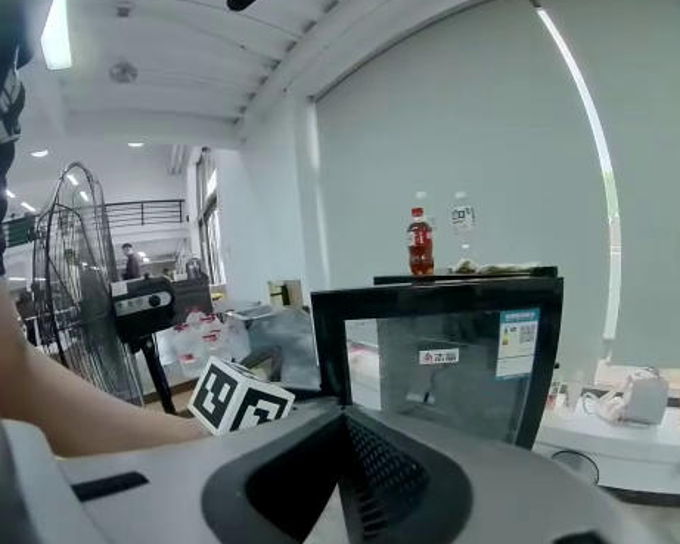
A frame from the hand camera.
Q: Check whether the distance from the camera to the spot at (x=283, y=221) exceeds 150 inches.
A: No.
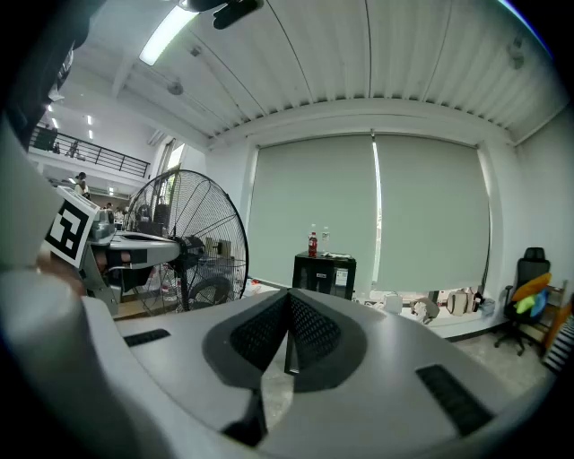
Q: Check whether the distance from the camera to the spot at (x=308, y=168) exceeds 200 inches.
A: No.
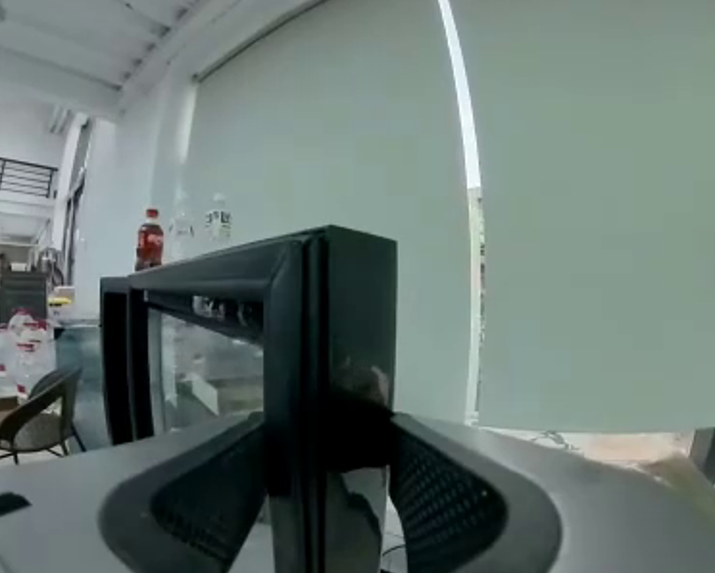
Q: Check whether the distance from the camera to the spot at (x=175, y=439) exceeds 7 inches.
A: No.
